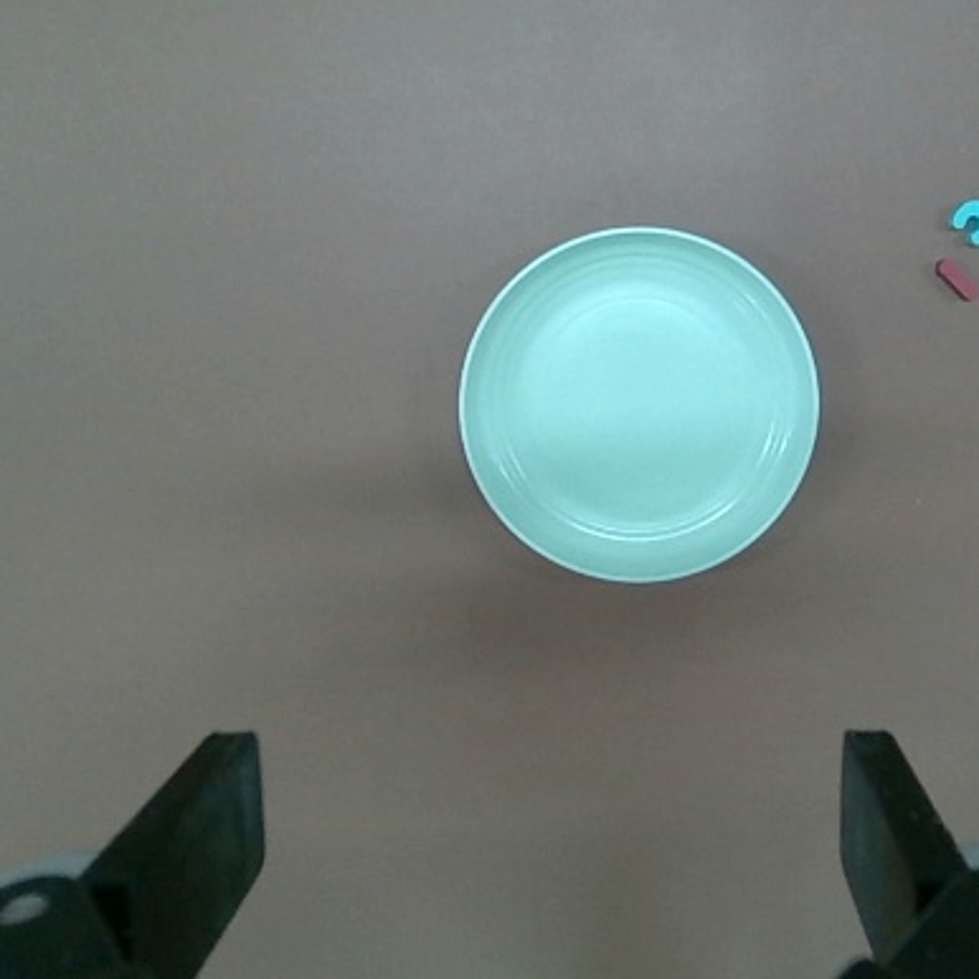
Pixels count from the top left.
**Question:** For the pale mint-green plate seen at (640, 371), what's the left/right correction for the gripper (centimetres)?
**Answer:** right by 2.3 centimetres

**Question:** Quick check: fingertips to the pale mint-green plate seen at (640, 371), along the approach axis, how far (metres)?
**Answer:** 0.396 metres

